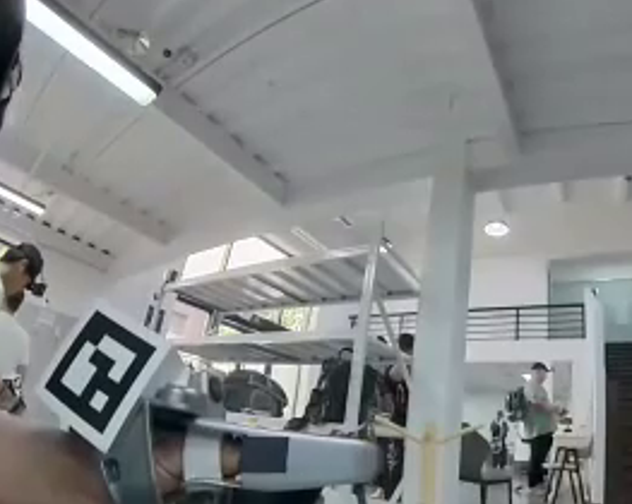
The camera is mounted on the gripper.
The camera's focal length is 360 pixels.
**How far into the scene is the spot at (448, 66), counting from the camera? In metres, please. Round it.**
2.03 metres

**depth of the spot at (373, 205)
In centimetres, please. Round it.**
304 centimetres

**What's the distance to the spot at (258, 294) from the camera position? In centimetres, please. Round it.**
289 centimetres

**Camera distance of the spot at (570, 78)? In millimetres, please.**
1735 millimetres

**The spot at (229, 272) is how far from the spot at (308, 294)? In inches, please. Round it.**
22 inches

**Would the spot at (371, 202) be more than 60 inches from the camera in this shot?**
Yes

